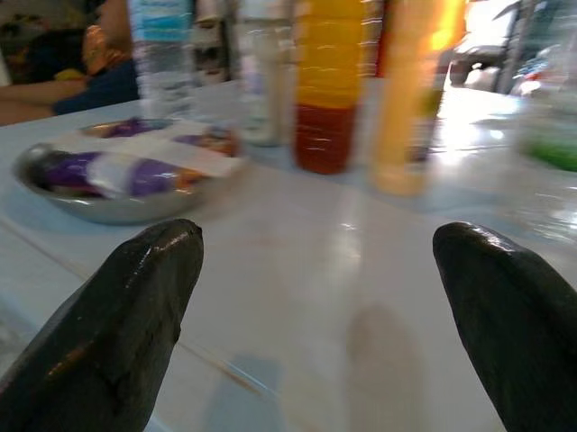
which nearer the spot at (17, 316) or the spot at (363, 181): the spot at (17, 316)
the spot at (546, 221) camera depth: 27 cm
the spot at (200, 140) camera depth: 32 cm
